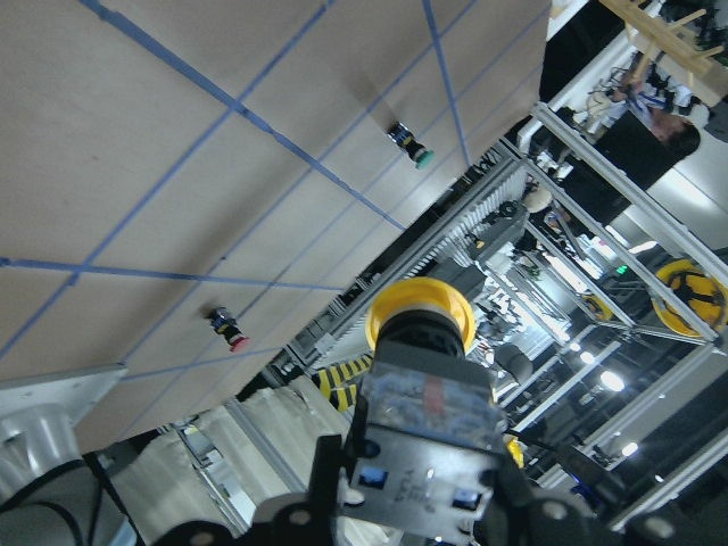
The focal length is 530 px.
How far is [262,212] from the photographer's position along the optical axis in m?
0.771

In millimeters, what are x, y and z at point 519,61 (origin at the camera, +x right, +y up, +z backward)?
(309, 433, -1069)

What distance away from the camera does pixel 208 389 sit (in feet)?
4.297

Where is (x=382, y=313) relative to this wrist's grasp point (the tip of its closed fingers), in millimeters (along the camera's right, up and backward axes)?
(-7, 44, -23)

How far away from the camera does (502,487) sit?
0.397ft

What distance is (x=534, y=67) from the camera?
1.171m

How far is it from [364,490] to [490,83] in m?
1.054

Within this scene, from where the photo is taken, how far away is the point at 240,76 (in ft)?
1.683

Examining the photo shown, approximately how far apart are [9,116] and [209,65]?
169mm

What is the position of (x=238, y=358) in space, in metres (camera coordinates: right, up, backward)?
(-0.313, -0.203, -1.282)

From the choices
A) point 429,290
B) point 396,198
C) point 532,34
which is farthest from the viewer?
point 396,198

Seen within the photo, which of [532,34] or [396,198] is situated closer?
[532,34]

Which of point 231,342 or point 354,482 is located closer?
point 354,482

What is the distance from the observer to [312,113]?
2.163 ft

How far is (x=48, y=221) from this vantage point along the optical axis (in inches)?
18.88

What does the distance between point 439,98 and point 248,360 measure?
31.75 inches

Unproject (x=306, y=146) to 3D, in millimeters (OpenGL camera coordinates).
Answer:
(-82, 174, -712)

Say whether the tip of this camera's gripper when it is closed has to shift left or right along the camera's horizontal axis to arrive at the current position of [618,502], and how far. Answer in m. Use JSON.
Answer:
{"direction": "right", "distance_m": 0.207}

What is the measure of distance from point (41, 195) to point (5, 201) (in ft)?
0.095

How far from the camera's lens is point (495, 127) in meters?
1.321

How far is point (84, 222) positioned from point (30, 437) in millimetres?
358

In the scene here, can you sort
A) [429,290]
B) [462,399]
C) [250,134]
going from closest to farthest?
[462,399] < [429,290] < [250,134]

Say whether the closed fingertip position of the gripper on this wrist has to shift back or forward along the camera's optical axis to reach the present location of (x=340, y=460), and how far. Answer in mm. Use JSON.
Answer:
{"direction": "back", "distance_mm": 28}

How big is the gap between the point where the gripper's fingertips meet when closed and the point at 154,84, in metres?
0.407

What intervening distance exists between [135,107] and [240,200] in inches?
10.08

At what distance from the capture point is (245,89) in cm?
53.4

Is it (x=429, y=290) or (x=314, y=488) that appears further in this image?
(x=429, y=290)
